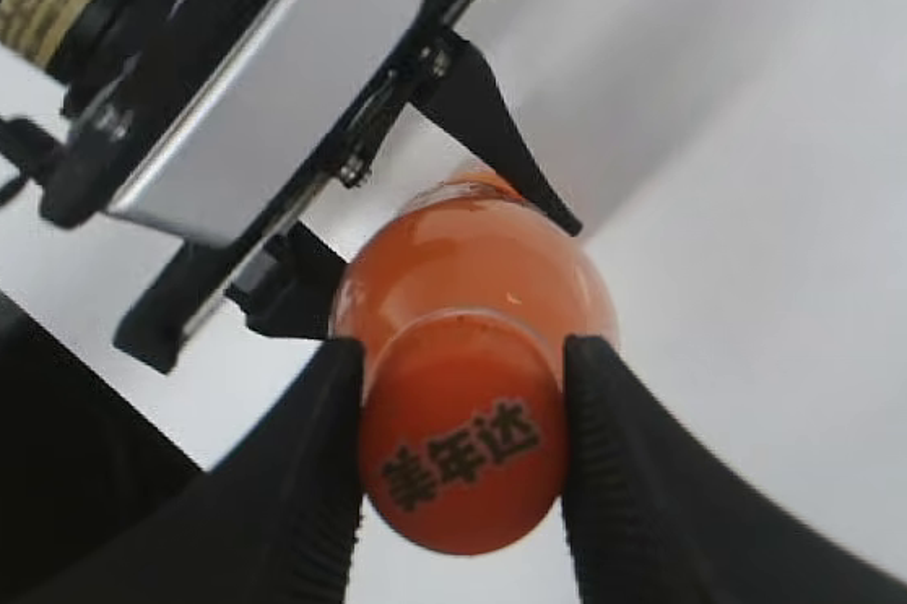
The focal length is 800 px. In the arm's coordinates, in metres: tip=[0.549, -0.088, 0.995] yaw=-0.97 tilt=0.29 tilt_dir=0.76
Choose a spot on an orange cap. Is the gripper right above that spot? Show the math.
Orange cap: pixel (462, 434)
Where the gripper would land: (465, 400)
Offset right in the image ≈ 0.000 m
Offset up in the image ≈ 0.000 m
Image right, in the arm's axes = (cos(yaw), sin(yaw)) = (cos(-0.97), sin(-0.97)) = (0.565, -0.825)
Image up, in the arm's axes = (-sin(yaw), cos(yaw)) = (0.825, 0.565)
Move = offset right × image right + offset up × image up = 0.000 × (0.565, -0.825) + 0.000 × (0.825, 0.565) = (0.000, 0.000) m
New position = tip + move = (0.549, -0.088) + (0.000, 0.000) = (0.549, -0.088) m
Length of the move = √(0.000² + 0.000²) = 0.000 m
Lined up (within 0.02 m)? 0.000 < 0.02, so yes
